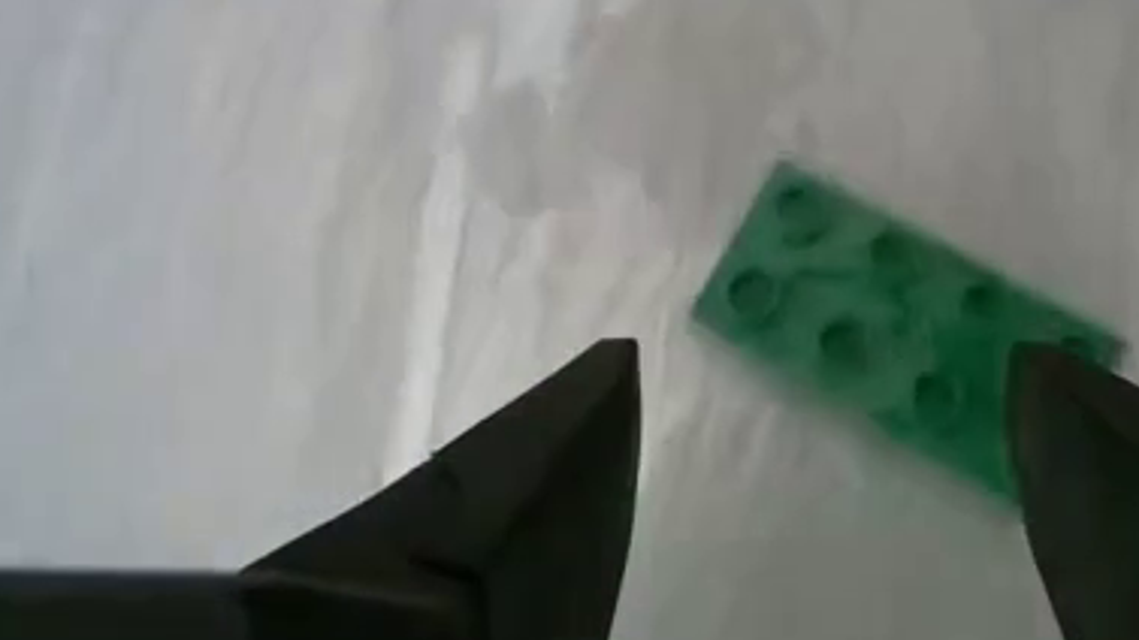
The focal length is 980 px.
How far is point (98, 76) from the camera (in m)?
0.196
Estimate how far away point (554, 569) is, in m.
0.074
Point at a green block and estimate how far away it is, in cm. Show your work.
Pixel: (883, 321)
Endpoints: (862, 412), (953, 248)
Span in the image = √((953 − 862)² + (412 − 248)²) = 188 px
True span ≈ 3.1 cm
Depth = focal length × true span ÷ span in the image = 980 × 3.1 ÷ 188 = 16.2 cm
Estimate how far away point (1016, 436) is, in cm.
10.0
